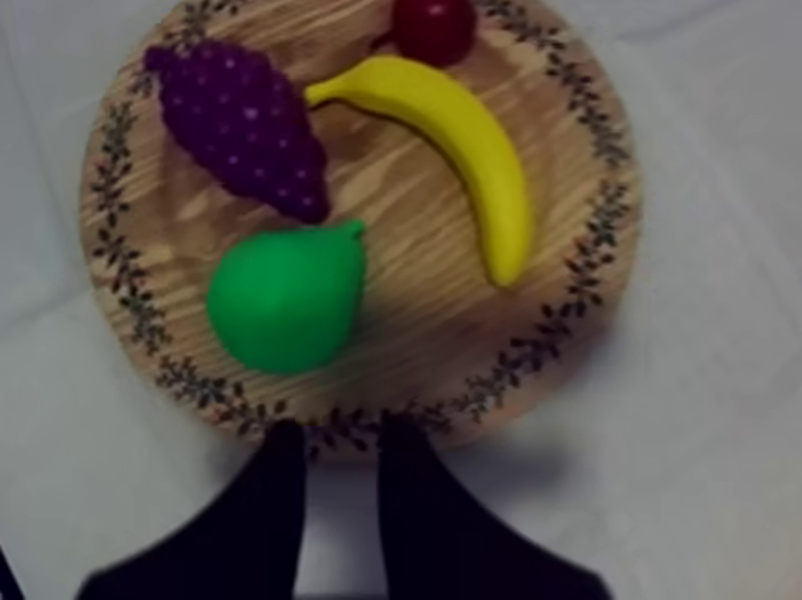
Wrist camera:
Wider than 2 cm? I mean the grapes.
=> Yes.
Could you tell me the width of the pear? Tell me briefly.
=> Looks like 7.0 cm.
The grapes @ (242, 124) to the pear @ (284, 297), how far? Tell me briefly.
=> 8.9 cm or so.
